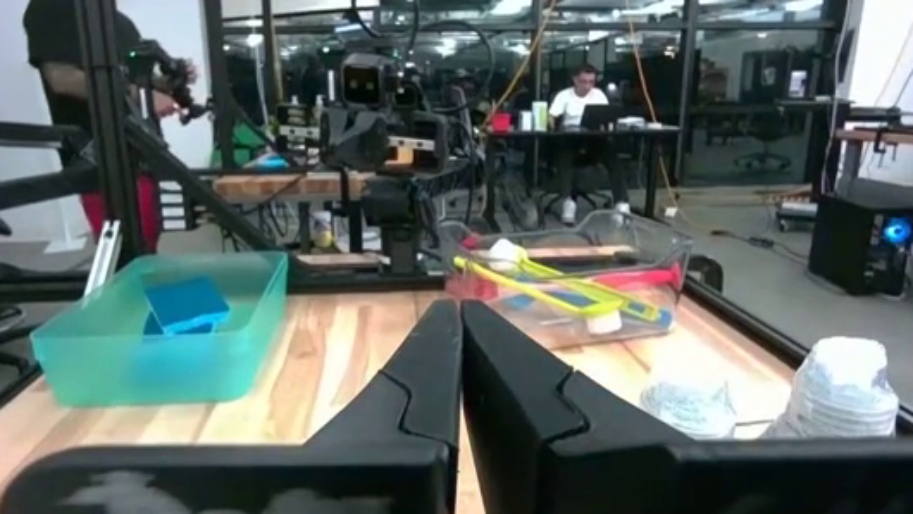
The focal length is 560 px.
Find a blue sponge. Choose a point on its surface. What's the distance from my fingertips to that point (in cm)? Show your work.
Where the fingertips would meet: pixel (469, 329), depth ~ 10.9 cm
Blue sponge: pixel (190, 307), depth ~ 54.5 cm
Forward = object depth - fingertip depth = 54.5 - 10.9 = 43.6 cm
Right of the fingertips ~ -23.0 cm
Down from the fingertips ~ 5.4 cm
Straight-line distance = sqrt(forward**2 + right**2 + down**2) = sqrt(43.6**2 + (-23.0)**2 + 5.4**2) = 49.6 cm
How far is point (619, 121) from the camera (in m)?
4.150
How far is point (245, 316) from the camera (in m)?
0.679
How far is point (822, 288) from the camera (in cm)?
294.9
